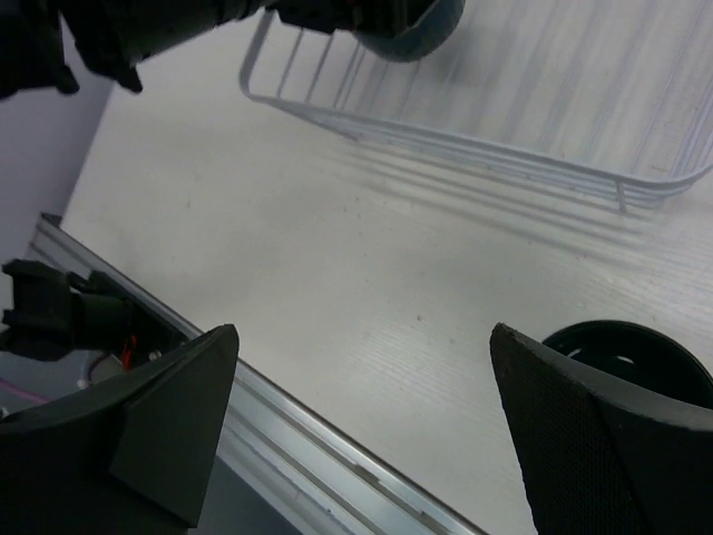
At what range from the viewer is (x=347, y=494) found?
0.353 metres

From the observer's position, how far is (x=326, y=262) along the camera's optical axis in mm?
403

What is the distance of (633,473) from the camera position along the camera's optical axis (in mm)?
72

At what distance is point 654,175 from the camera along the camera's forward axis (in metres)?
0.286

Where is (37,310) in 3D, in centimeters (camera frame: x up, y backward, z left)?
(-3.4, -41.1, 31.1)

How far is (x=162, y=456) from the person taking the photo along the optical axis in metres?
0.094

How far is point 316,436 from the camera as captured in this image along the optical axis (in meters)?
0.375

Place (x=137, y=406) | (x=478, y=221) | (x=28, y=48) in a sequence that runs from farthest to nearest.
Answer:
(x=478, y=221) → (x=28, y=48) → (x=137, y=406)

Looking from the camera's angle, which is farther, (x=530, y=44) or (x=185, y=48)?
(x=185, y=48)

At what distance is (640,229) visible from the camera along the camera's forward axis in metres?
0.285

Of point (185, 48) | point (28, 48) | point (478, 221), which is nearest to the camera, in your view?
point (28, 48)

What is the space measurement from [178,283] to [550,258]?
0.393m

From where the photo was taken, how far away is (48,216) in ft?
2.204

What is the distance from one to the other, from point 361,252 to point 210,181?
0.227 metres

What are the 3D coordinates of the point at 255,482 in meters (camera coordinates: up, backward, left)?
(-0.189, -0.398, 0.100)

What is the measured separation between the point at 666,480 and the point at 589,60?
33.7 cm

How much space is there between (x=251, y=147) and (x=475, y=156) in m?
0.266

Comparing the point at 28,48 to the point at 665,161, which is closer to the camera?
the point at 28,48

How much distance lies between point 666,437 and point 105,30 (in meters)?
0.235

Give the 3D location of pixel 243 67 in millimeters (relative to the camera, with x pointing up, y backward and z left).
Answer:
(158, -333, 93)

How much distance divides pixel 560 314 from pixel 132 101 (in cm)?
62.2

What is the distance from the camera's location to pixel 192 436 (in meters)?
0.108
